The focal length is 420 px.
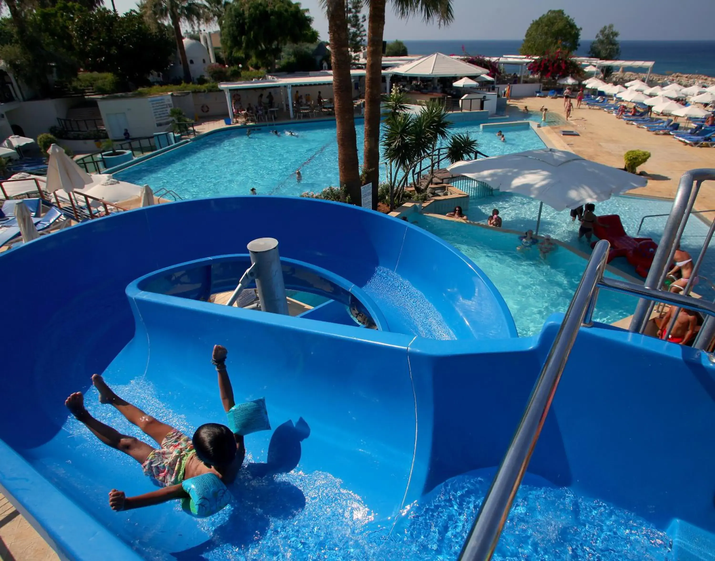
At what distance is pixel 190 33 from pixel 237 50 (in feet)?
35.6

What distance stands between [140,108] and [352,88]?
867 inches

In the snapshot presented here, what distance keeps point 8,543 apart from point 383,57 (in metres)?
53.3

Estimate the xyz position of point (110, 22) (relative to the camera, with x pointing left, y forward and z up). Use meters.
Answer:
(20.37, 34.88, 21.30)

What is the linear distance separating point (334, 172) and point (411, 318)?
1395cm

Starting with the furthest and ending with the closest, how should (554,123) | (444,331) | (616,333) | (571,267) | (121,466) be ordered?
1. (554,123)
2. (571,267)
3. (444,331)
4. (121,466)
5. (616,333)

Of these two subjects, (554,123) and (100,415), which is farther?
(554,123)

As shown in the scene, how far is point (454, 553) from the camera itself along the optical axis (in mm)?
3004

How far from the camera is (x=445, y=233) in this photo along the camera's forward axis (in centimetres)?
1064

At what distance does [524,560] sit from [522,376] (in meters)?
1.22

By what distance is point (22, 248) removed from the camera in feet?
18.9

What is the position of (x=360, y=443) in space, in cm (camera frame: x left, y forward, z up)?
(-3, 387, -149)

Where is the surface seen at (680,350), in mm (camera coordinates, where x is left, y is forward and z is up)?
(-1931, 2529, -420)

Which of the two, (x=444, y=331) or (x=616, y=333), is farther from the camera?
(x=444, y=331)

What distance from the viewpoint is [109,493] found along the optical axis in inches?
114

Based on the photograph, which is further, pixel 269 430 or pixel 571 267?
pixel 571 267

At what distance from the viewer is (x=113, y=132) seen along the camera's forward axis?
26.7 meters

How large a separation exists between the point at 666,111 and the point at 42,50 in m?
40.7

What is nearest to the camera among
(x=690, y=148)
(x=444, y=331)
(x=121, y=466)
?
(x=121, y=466)

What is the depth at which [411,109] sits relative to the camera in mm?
22438

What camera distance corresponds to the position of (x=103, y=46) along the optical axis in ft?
114

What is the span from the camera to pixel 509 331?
4406 mm

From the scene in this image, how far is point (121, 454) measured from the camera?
13.7 ft
